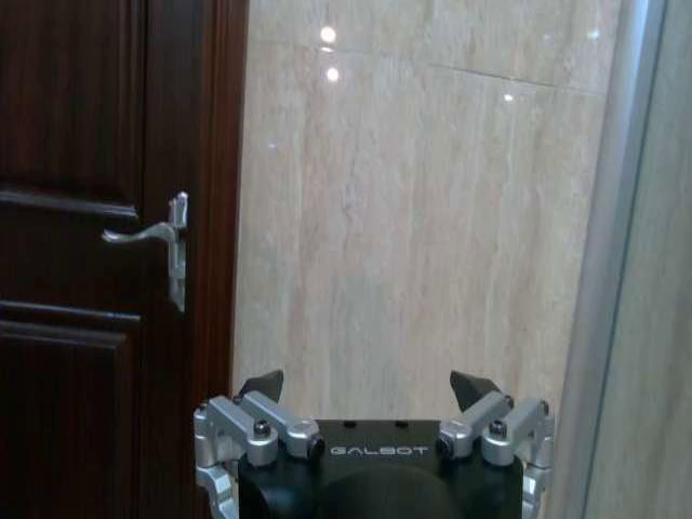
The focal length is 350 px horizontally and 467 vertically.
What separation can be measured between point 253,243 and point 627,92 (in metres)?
0.53

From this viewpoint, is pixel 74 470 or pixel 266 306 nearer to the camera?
pixel 266 306

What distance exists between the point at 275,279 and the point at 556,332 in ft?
1.38

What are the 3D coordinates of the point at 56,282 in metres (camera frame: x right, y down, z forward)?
(-0.493, 0.020, 0.587)

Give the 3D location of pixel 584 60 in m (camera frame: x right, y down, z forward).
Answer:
(0.328, -0.215, 0.480)

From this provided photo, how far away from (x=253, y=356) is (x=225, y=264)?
0.362ft

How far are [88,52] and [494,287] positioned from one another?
2.246 ft

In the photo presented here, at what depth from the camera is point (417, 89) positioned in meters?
0.48

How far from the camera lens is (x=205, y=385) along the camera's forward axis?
0.49 metres

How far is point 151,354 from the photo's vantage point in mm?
604

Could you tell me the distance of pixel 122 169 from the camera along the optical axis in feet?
1.87

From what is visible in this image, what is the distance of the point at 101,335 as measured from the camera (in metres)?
0.60

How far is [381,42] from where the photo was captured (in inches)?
18.49

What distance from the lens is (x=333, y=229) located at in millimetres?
494

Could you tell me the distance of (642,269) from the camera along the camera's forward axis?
493 mm

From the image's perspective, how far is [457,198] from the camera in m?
0.49

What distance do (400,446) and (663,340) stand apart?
605 mm

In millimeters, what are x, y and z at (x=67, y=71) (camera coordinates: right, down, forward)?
(-446, -232, 551)

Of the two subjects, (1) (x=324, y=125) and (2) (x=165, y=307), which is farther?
(2) (x=165, y=307)

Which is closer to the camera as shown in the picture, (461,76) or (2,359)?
(461,76)

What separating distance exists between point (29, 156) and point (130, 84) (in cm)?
18.7
